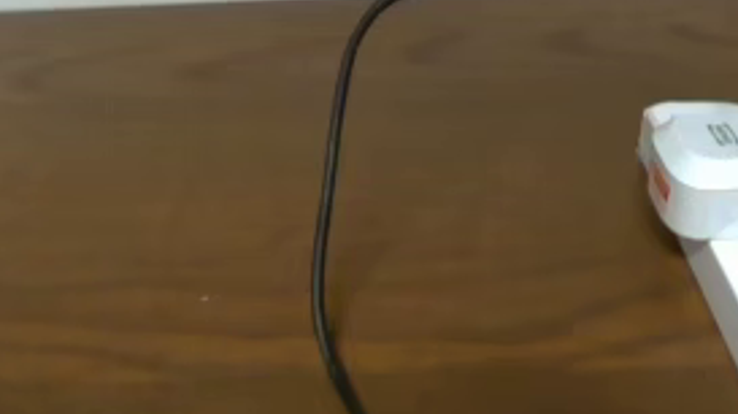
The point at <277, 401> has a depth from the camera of 321 millimeters.
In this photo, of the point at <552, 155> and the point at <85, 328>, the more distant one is the point at <552, 155>.
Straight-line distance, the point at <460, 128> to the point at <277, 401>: 195 millimeters.
